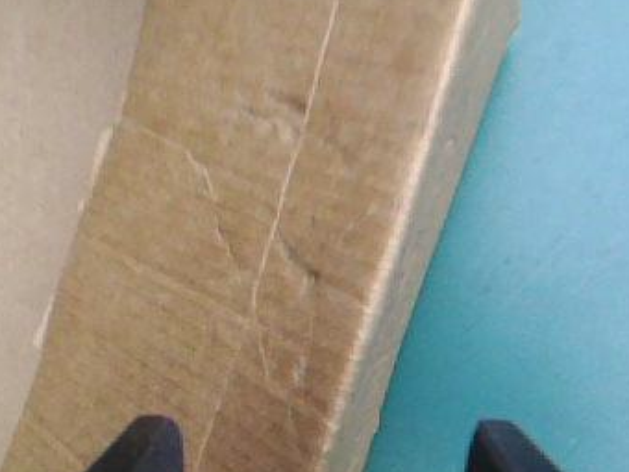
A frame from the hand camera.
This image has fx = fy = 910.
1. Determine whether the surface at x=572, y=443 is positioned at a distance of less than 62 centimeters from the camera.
Yes
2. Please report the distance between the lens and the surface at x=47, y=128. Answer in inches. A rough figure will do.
The camera is 12 inches from the surface at x=47, y=128.
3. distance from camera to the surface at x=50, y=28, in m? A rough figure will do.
About 0.30 meters.
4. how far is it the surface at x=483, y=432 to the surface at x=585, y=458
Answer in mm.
They're about 168 millimeters apart.
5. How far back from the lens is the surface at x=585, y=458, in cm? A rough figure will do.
27 centimeters, roughly.
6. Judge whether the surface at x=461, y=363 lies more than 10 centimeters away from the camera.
Yes
